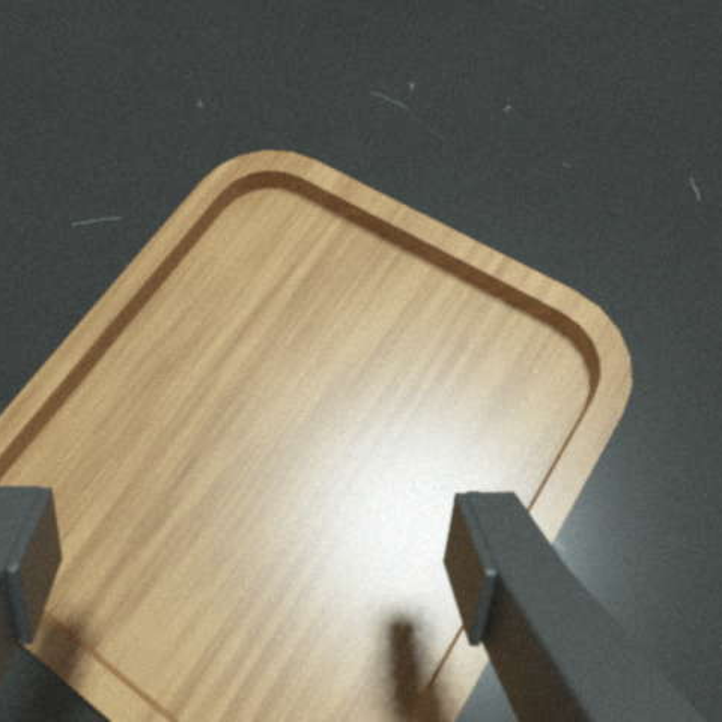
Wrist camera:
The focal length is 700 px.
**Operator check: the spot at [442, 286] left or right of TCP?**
right

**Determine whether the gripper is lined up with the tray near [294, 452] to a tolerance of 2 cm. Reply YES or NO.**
NO

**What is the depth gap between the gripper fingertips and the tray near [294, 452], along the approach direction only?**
6.5 cm

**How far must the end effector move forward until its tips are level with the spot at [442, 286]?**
9.8 cm

